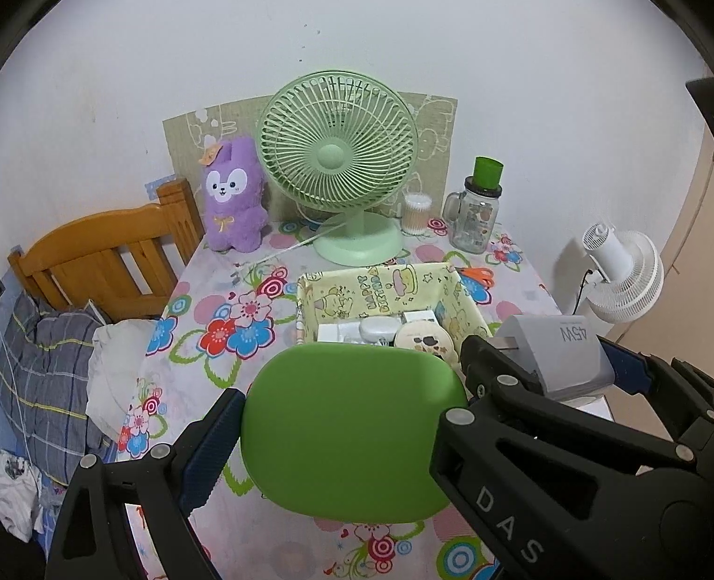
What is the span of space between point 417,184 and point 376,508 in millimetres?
605

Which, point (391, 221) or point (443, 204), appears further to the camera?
point (443, 204)

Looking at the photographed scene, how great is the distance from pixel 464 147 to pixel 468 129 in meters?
0.044

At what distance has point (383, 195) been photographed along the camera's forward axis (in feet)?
1.305

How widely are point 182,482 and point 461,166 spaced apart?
0.660 meters

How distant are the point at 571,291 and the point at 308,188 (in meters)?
0.992

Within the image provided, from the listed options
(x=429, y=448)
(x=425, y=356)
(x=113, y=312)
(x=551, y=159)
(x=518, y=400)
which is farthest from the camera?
(x=113, y=312)

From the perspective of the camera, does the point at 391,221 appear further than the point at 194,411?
Yes

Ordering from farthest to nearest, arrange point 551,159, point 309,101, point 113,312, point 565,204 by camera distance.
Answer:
1. point 113,312
2. point 565,204
3. point 551,159
4. point 309,101

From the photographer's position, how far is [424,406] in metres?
0.101

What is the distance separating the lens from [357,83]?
0.899ft

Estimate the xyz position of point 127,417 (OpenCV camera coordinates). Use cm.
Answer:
(-32.3, 17.0, 27.7)

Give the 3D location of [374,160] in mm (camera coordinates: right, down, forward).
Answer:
(22, -162, 335)

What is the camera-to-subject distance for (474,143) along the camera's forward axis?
0.521 metres

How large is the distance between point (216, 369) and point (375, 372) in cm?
31.9

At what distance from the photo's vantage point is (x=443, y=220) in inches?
24.73

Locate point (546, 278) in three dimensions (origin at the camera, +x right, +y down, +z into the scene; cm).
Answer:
(62.2, -4.9, 80.4)

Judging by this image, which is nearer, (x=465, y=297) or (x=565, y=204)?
(x=465, y=297)

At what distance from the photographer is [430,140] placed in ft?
1.707

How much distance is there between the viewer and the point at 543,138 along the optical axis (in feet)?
1.627

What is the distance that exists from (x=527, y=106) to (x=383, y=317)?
554mm

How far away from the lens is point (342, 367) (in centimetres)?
10.9

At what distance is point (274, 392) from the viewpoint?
10.2 cm
